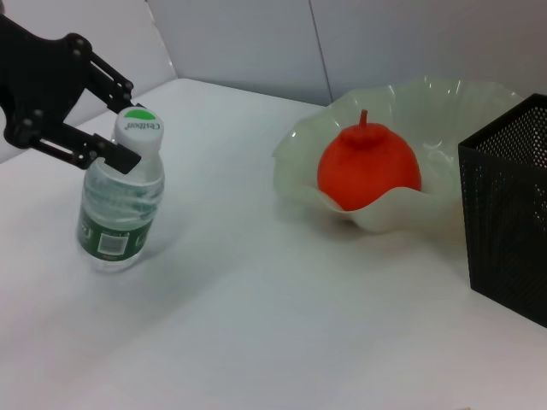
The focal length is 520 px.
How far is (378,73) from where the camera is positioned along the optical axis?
59.8 cm

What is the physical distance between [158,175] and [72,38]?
10.7 centimetres

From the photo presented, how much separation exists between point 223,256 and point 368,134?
0.16 meters

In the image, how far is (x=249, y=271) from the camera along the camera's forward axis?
1.409 ft

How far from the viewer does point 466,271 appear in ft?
1.19

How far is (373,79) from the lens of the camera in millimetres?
609

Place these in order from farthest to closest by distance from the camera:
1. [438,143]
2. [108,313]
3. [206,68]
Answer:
[206,68], [438,143], [108,313]

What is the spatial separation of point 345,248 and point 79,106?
64.5 cm

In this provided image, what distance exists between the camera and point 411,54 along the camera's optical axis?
1.799ft

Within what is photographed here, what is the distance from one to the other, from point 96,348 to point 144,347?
1.68 inches

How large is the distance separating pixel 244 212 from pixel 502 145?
26.5cm

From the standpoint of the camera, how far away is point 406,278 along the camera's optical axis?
0.37m

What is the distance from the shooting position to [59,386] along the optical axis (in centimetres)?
37.9

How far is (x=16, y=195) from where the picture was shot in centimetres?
70.1

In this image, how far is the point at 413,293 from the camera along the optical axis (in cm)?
35.9

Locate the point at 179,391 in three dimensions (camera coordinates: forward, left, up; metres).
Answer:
(0.344, 0.066, -0.122)

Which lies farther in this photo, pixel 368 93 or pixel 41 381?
pixel 368 93

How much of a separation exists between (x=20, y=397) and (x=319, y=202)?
262mm

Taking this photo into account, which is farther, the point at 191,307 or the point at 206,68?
the point at 206,68

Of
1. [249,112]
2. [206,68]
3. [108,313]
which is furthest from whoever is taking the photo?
[206,68]

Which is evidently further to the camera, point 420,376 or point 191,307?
point 191,307

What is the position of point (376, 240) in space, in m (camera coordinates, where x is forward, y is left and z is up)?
(0.417, -0.078, -0.027)

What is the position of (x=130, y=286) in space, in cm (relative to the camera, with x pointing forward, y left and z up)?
(45.8, 13.1, -7.1)
